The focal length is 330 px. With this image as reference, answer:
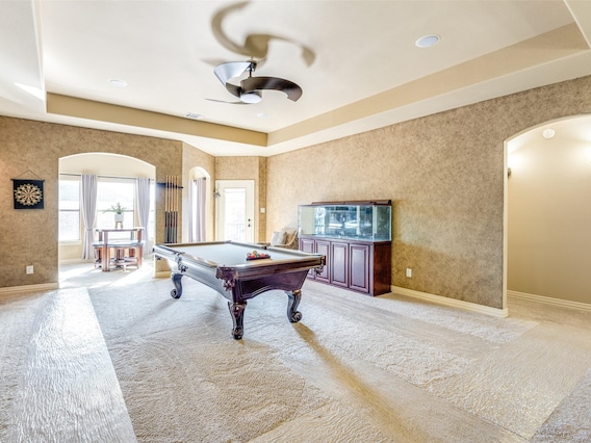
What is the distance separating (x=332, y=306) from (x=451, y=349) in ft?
5.42

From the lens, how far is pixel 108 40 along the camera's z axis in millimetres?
3201

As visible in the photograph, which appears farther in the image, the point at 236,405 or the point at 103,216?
the point at 103,216

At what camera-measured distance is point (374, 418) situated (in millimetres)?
1990

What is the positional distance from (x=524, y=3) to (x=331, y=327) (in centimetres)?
336

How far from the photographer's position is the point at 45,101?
4.27 metres

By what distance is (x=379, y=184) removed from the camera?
17.7 feet

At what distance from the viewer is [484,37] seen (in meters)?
3.12

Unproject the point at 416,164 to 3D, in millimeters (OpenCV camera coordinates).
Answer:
(1804, -843, 4862)

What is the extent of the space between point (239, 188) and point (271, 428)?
6346 millimetres

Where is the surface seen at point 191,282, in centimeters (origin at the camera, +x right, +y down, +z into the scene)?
(-178, 105, 564)

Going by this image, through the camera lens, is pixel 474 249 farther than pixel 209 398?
Yes

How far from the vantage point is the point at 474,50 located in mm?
3364

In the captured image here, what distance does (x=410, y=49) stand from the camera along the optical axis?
3339mm

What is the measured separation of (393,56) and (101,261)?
7.03 meters

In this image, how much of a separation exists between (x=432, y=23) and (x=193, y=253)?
363cm

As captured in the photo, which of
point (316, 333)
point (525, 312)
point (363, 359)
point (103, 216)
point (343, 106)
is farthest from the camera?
point (103, 216)

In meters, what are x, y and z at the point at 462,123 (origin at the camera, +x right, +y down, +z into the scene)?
(2.21, -1.30, 4.32)

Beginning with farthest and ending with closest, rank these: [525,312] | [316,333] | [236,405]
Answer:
[525,312] → [316,333] → [236,405]

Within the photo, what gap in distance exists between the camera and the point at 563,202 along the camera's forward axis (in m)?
4.52

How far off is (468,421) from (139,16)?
3906 mm

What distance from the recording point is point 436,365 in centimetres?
267
